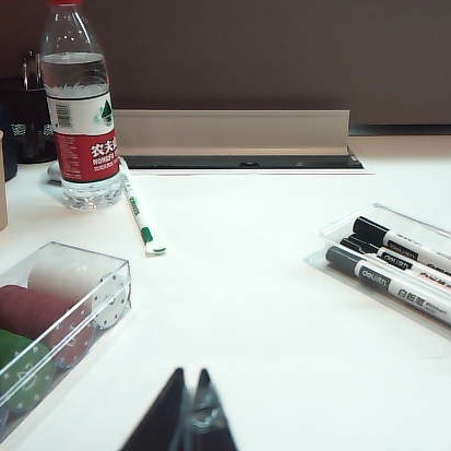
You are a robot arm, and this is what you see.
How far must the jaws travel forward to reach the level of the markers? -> About 25.2 centimetres.
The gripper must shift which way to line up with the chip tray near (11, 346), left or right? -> Left.
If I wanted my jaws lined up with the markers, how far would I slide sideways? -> 15.7 centimetres right.
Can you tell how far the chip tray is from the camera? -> About 29.2 centimetres.
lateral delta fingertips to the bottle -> 14.6 centimetres left.
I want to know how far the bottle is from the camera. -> About 48.2 centimetres.
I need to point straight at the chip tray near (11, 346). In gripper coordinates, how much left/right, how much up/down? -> 12.4 centimetres left, then 14.2 centimetres down.
